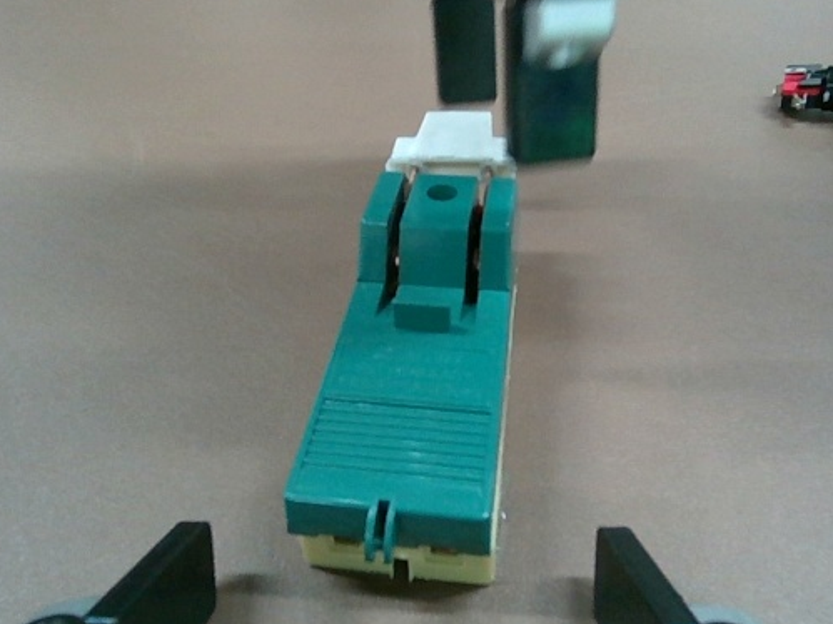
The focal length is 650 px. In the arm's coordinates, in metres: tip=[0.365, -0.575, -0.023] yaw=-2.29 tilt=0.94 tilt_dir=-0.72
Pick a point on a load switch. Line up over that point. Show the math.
Load switch: pixel (411, 392)
Going straight down, the gripper lands at: (407, 560)
Offset right in the picture ≈ 0.003 m
Offset up in the picture ≈ 0.019 m
Picture right, in the arm's axes = (cos(yaw), sin(yaw)) = (cos(-2.29), sin(-2.29)) = (-0.659, -0.752)
Picture up, in the arm's axes = (-sin(yaw), cos(yaw)) = (0.752, -0.659)
Move = offset right × picture right + offset up × picture up = 0.003 × (-0.659, -0.752) + 0.019 × (0.752, -0.659) = (0.012, -0.015) m
New position = tip + move = (0.365, -0.575) + (0.012, -0.015) = (0.377, -0.590) m
Length of the move = √(0.012² + (-0.015)²) = 0.019 m
Lined up before the move (within 0.02 m)? 0.019 < 0.02, so yes
